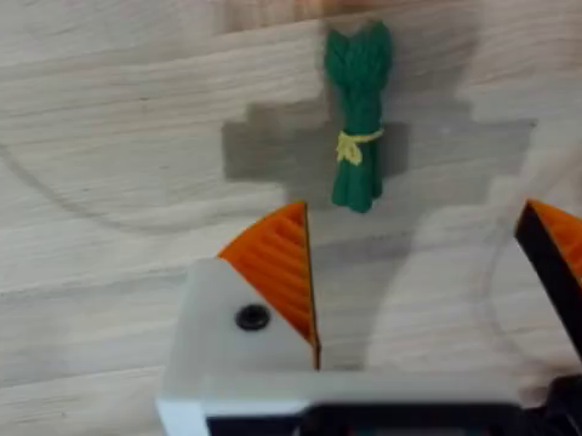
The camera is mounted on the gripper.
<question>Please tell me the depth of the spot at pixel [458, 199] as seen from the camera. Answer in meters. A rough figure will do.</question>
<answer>Maybe 0.28 meters.</answer>
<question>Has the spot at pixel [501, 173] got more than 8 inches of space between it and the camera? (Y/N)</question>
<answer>Y.</answer>
